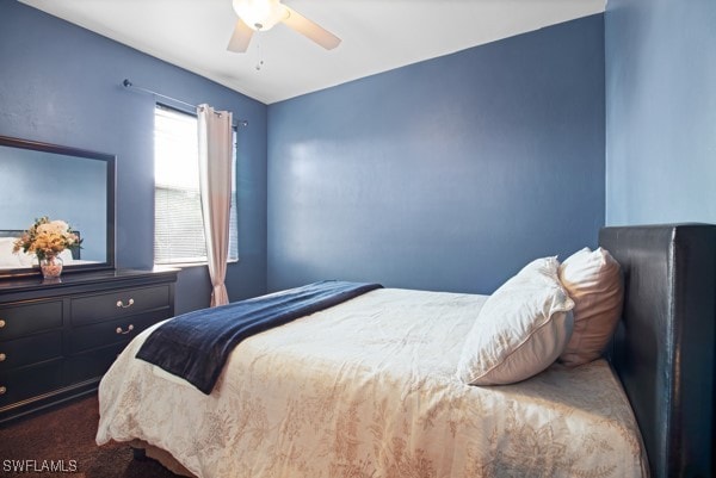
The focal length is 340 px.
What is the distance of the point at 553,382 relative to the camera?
3.50 ft

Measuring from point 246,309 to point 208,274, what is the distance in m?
1.90

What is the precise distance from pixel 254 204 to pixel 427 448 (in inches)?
137

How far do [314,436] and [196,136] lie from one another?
10.5 ft

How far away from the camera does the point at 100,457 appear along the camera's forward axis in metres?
1.70

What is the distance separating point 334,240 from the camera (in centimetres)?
370

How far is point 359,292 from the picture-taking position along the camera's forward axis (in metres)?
2.50

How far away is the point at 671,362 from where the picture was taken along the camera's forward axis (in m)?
0.72

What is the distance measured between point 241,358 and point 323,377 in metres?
0.38

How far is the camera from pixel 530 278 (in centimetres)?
137

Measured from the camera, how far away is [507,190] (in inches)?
111

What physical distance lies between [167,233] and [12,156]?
120cm

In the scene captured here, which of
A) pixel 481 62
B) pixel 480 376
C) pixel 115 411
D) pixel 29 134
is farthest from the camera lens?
pixel 481 62

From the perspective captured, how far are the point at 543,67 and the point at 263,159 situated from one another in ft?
9.84

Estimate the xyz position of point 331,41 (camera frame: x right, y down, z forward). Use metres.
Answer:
(-0.17, -1.28, 2.19)

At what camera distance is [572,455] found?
0.86 m

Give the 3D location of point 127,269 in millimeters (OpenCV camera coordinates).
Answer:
(-1882, 253, 2762)

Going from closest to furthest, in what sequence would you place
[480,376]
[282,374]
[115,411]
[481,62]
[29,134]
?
[480,376]
[282,374]
[115,411]
[29,134]
[481,62]

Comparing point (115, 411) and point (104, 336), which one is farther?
point (104, 336)

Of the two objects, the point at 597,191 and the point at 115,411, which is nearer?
the point at 115,411

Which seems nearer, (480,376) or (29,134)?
(480,376)

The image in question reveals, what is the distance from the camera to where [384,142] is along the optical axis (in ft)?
11.1

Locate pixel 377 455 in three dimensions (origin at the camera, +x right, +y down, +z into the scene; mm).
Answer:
(62, 686, 1070)
